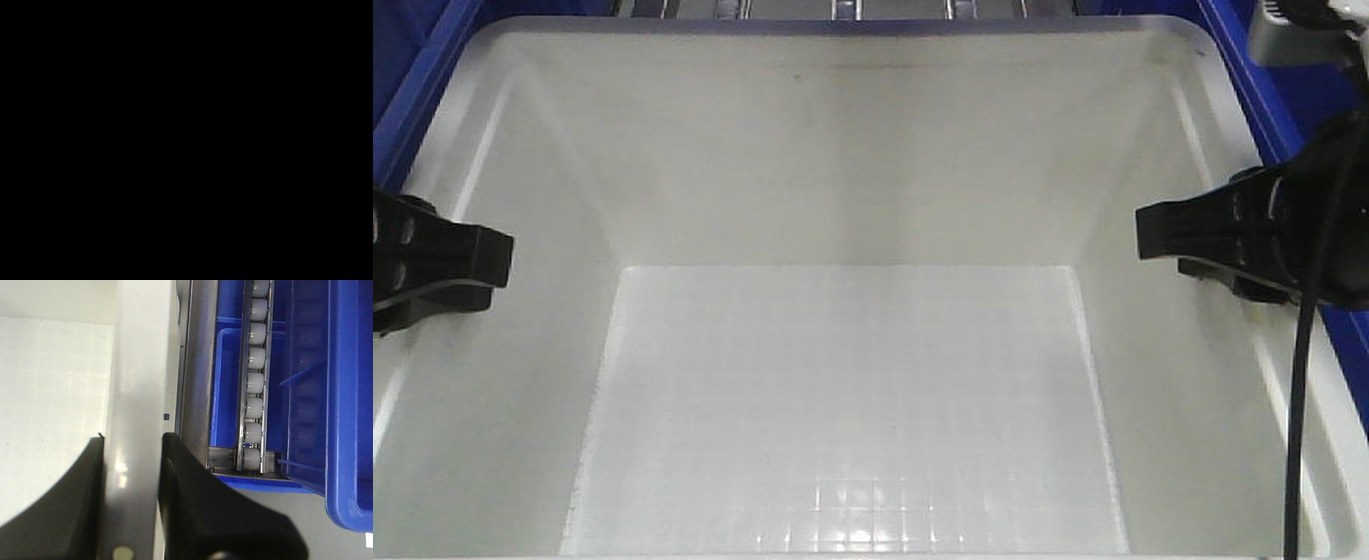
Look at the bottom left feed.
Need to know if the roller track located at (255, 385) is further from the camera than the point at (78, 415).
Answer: yep
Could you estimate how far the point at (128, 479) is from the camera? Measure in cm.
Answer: The point at (128, 479) sits about 9 centimetres away.
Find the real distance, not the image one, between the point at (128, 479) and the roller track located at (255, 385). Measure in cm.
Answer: Looks like 33 centimetres.
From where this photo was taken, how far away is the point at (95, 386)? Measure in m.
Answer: I'd say 0.30 metres.
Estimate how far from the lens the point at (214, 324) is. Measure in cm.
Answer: 36 centimetres, roughly.
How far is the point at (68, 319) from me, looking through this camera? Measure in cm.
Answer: Roughly 29 centimetres.
